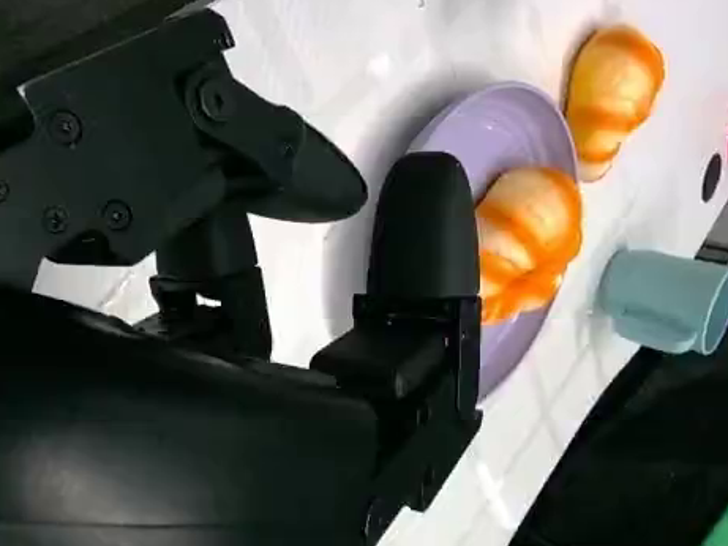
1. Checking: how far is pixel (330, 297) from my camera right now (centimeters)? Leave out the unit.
31.0
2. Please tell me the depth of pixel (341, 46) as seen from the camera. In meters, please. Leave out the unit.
0.270
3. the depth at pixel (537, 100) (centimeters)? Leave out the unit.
35.5
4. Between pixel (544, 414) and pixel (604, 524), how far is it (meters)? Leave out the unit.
0.467
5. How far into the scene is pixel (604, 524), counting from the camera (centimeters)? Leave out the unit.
88.6
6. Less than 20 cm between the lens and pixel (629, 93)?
nope
